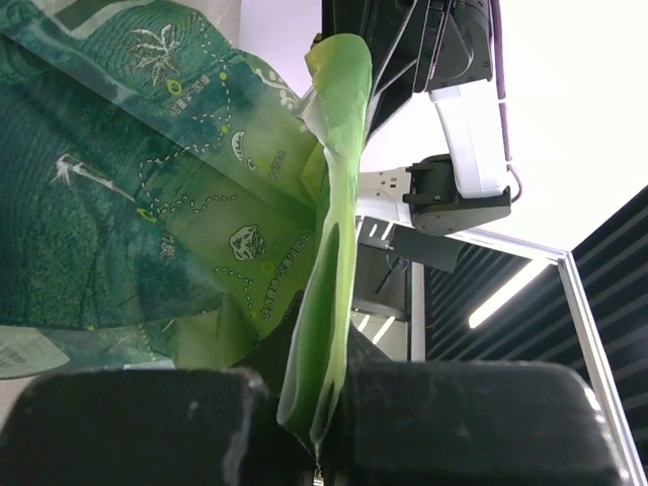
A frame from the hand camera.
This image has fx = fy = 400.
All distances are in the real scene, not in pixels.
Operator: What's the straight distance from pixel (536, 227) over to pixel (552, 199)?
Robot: 12cm.
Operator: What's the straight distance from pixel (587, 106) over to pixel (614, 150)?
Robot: 15cm.
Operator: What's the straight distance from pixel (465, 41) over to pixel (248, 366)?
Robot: 29cm.
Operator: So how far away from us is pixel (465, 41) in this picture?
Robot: 28cm.
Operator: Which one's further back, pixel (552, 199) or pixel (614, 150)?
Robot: Pixel (552, 199).
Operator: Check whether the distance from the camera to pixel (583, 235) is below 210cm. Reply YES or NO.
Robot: YES.
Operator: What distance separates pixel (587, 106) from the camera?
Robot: 77cm.
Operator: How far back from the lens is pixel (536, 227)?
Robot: 111cm.
